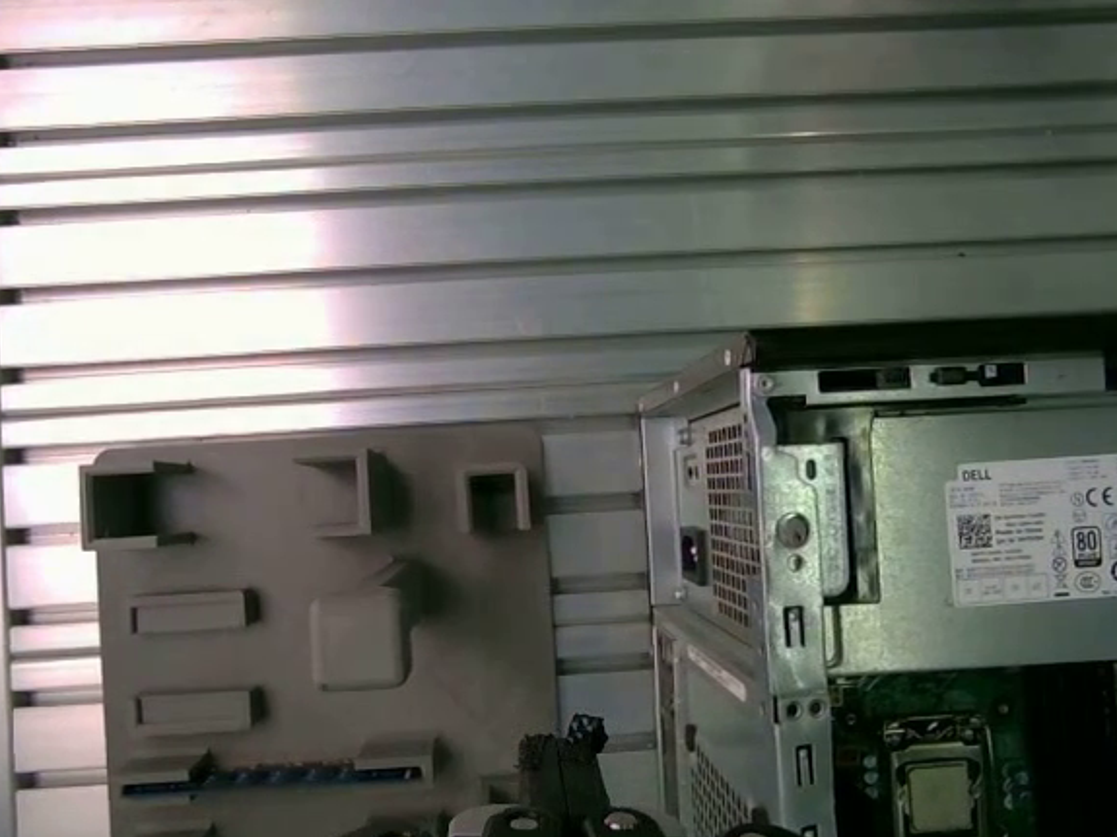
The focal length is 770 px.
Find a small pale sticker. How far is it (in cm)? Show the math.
Location: (1036, 527)
Edge pixels: (1038, 460), (1046, 600)
Apparent size = sqrt((1046 - 1038)**2 + (600 - 460)**2) = 140 px
Actual size ~ 4.2 cm
Distance = focal length * actual size / apparent size = 770 * 4.2 / 140 = 23.1 cm
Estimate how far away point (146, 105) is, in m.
0.384
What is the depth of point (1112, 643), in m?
0.227
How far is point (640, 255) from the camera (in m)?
0.387
